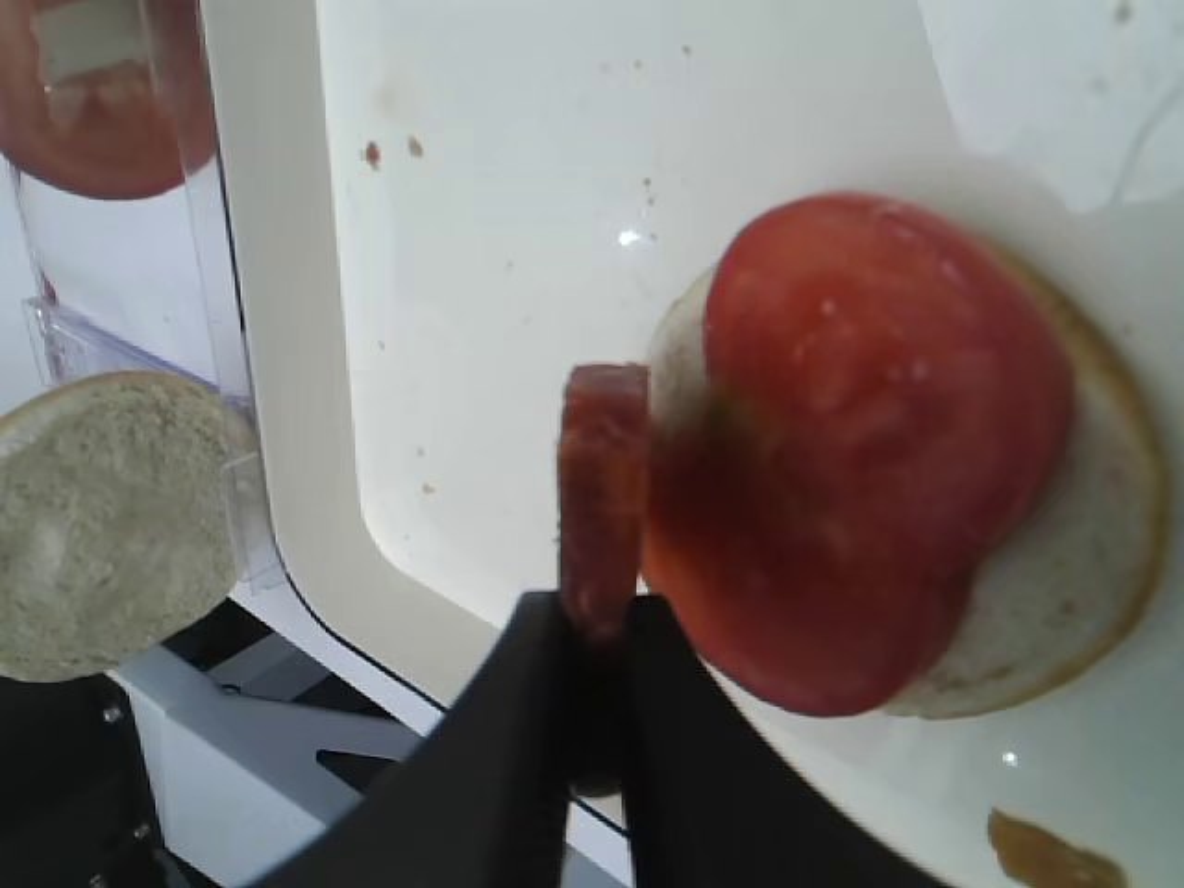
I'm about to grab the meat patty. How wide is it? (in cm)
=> About 1.1 cm across.
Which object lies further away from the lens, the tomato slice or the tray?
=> the tray
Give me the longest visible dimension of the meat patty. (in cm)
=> I'd put the meat patty at 3.9 cm.
